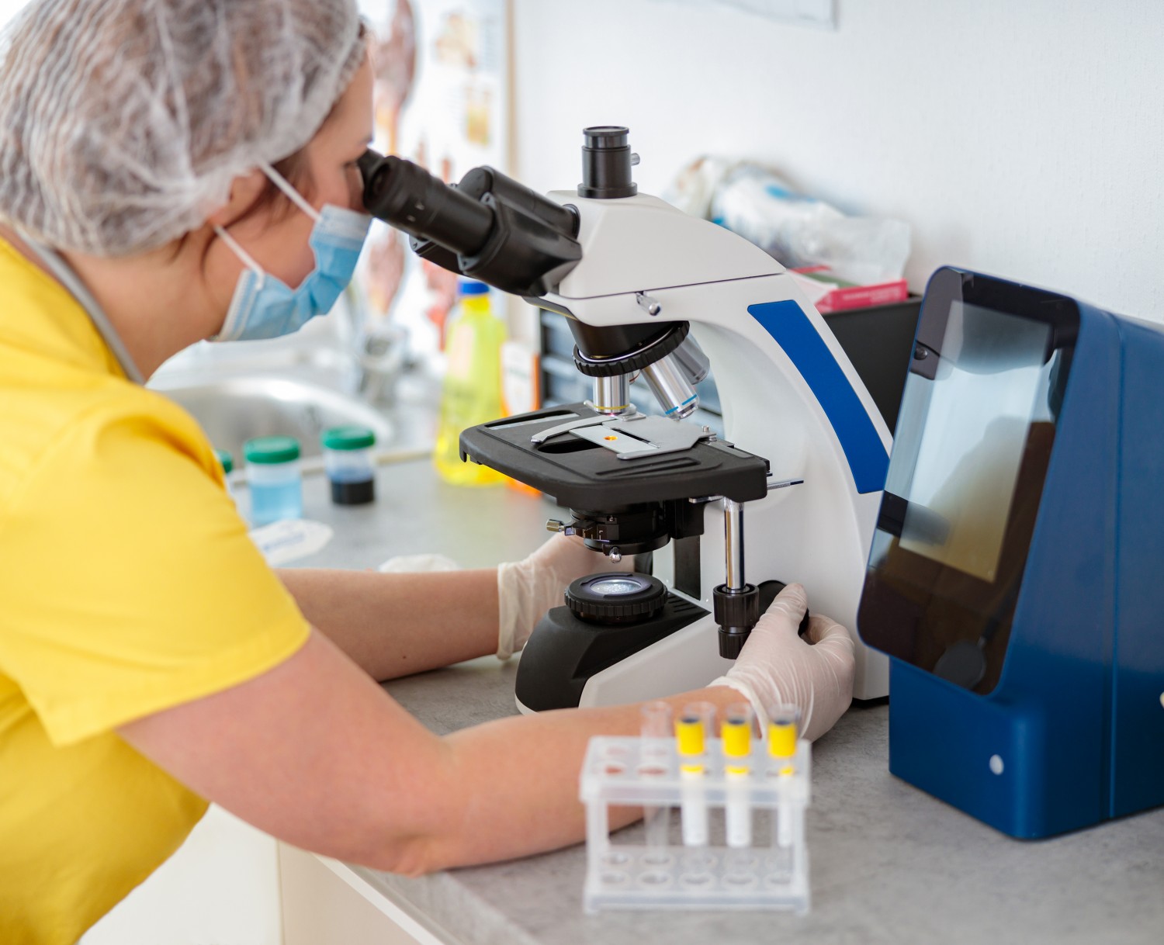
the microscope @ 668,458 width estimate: 0.2 m
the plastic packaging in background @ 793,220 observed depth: 1.8 m
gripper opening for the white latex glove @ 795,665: 0.1 m
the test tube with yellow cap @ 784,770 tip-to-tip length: 0.1 m
